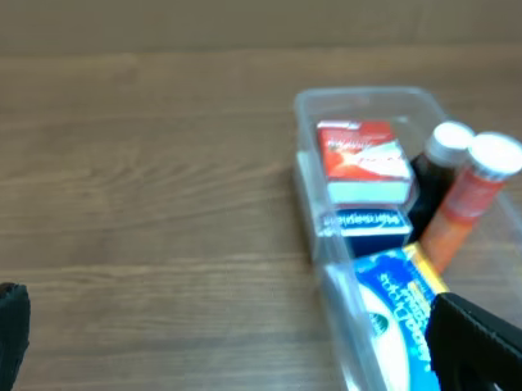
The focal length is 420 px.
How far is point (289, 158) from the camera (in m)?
0.468
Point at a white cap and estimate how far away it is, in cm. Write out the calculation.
Pixel: (446, 145)
Endpoints: (439, 165), (456, 122)
Size in the image = sqrt((456 - 439)^2 + (165 - 122)^2) = 46 px
Actual size: about 3.7 cm
Distance = focal length * actual size / size in the image = 420 * 3.7 / 46 = 33.8 cm
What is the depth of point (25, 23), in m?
0.593
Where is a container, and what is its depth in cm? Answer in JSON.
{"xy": [503, 273], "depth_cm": 36.5}
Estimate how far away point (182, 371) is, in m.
0.305
